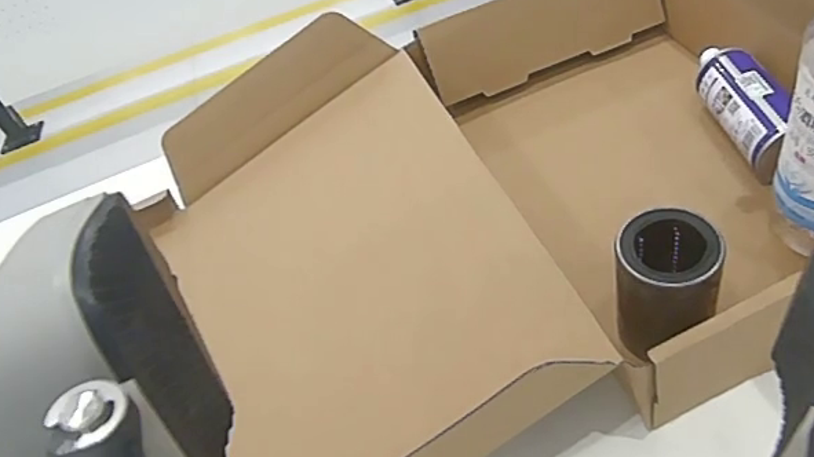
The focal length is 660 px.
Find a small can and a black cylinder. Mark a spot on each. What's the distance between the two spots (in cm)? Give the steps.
Small can: pixel (744, 99), depth ≈ 41.8 cm
Black cylinder: pixel (664, 275), depth ≈ 29.9 cm
Offset across the image ≈ 13.1 cm
Depth offset = 41.8 − 29.9 = 11.9 cm
Straight-line distance = √(offset across the image² + depth offset²) = √(13.1² + 11.9²) = 17.7 cm
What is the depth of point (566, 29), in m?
0.525
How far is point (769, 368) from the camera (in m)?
0.332
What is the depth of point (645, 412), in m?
0.314
